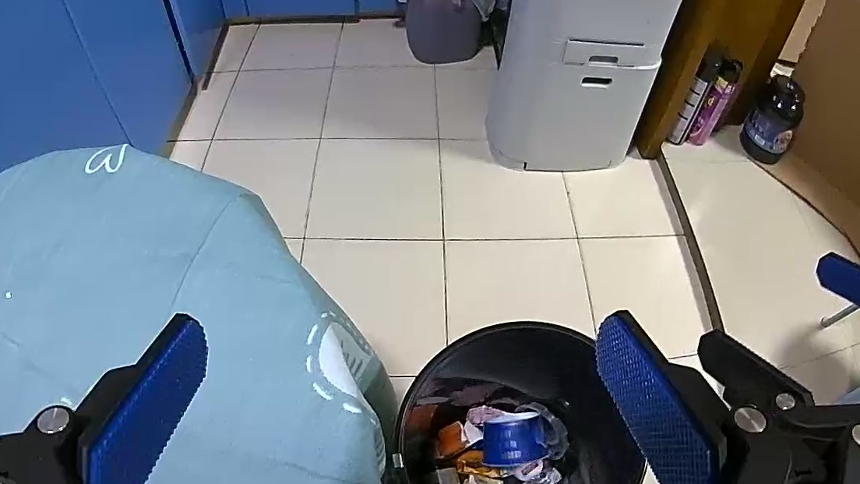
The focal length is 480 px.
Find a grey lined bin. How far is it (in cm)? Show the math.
Position in the image: (445, 17)
Opposite edges: (405, 28), (481, 28)
Size in the image = 481 − 405 = 76 px
Actual size ≈ 21.8 cm
Depth = focal length × actual size / size in the image = 480 × 21.8 / 76 = 137.7 cm
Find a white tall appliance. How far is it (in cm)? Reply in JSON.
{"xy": [605, 25], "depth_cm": 81.3}
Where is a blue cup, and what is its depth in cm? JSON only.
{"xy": [512, 442], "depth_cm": 48.9}
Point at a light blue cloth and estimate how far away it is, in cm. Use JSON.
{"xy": [91, 313], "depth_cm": 26.9}
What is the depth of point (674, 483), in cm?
6.6
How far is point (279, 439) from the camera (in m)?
0.22
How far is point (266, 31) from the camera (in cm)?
152.0
